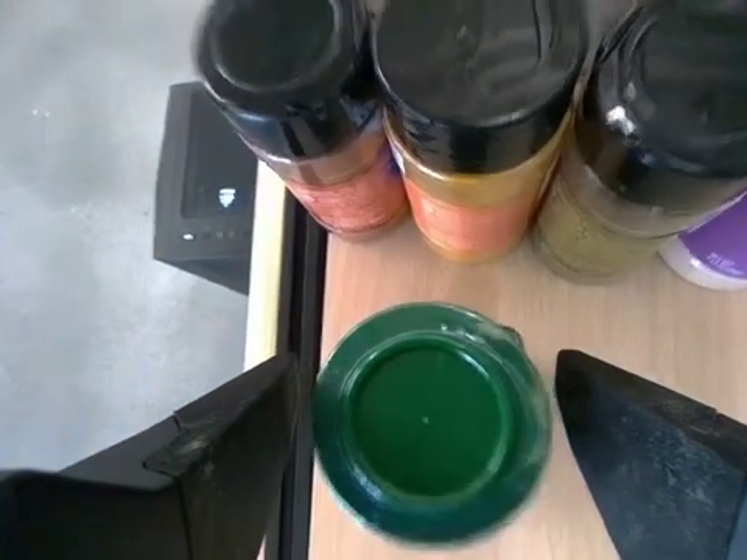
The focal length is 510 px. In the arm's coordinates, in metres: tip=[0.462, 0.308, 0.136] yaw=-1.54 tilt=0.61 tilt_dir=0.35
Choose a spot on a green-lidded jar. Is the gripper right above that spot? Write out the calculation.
Green-lidded jar: at (428, 408)
Going straight down, the gripper lands at: (427, 372)
Error right in the picture ≈ 0.003 m
Error up in the picture ≈ -0.007 m
Picture right, in the arm's axes = (cos(yaw), sin(yaw)) = (cos(-1.54), sin(-1.54)) = (0.031, -1.000)
Picture up, in the arm's axes = (-sin(yaw), cos(yaw)) = (1.000, 0.031)
Move = error right × picture right + error up × picture up = 0.003 × (0.031, -1.000) + (-0.007) × (1.000, 0.031) = (-0.007, -0.003) m
Target = tip + move = (0.462, 0.308) + (-0.007, -0.003) = (0.455, 0.305) m
Distance to move = √((-0.007)² + (-0.003)²) = 0.008 m
Lined up (within 0.02 m)? 0.008 < 0.02, so yes
